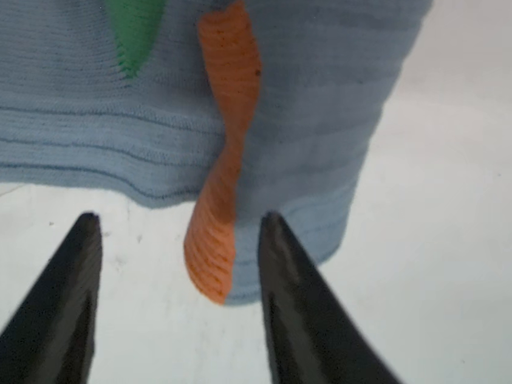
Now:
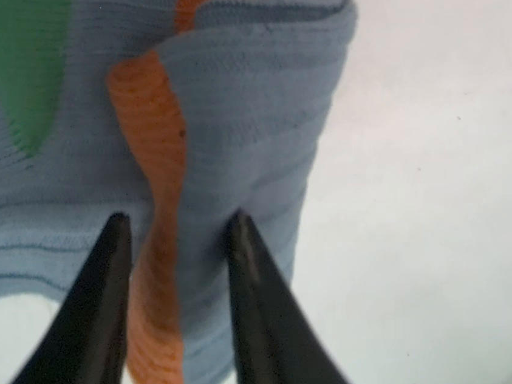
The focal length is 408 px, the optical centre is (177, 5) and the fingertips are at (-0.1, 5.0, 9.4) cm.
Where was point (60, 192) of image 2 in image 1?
[149, 112]
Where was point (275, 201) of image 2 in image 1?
[334, 153]
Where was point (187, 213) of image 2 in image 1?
[254, 139]
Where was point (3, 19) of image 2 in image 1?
out of view
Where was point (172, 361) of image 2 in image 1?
[224, 262]
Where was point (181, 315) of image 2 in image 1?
[236, 224]
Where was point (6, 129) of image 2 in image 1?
[113, 51]
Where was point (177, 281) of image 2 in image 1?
[237, 194]
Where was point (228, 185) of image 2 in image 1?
[291, 119]
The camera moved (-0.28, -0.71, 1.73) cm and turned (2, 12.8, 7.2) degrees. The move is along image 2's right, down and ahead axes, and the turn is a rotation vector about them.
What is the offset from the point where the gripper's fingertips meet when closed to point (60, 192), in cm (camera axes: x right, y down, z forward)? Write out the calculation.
Same point in image 1: (149, 112)
Lens distortion: small
Without the rotation = (149, 112) rotated by (-2, -12.8, -7.2) degrees = (69, 140)
Shift in y = 140 - 192 = -52 px
Pixels from centre = 140 - 5 = 135 px
Depth = (focal length × move down - pixels from centre × move ahead) / shift = (408 × (-0.71) - 135 × 1.73) / (-52) = (-289.68 - 233.55) / (-52) = -523.23 / (-52) = 10.1 cm
Right of the camera ≈ -2.9 cm
Down from the camera ≈ 4.4 cm
Offset = (right, down, depth) - fingertips = (-2.9, 4.4, 10.1) - (-0.1, 5.0, 9.4) = (-2.8, -0.6, 0.7) cm
Is that point where the fingertips would close? maybe
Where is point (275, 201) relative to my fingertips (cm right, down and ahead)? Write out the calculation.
Same point in image 1: (334, 153)
Lens distortion: small
Without the rotation = (334, 153) rotated by (-2, -12.8, -7.2) degrees = (254, 145)
Shift in y = 145 - 201 = -56 px
Pixels from centre = 145 - 5 = 140 px
Depth = (focal length × move down - pixels from centre × move ahead) / shift = (408 × (-0.71) - 140 × 1.73) / (-56) = (-289.68 - 242.2) / (-56) = -531.88 / (-56) = 9.5 cm
Right of the camera ≈ 2.3 cm
Down from the camera ≈ 4.3 cm
Offset = (right, down, depth) - fingertips = (2.3, 4.3, 9.5) - (-0.1, 5.0, 9.4) = (2.4, -0.7, 0.1) cm
Is that point where the fingertips would close? maybe
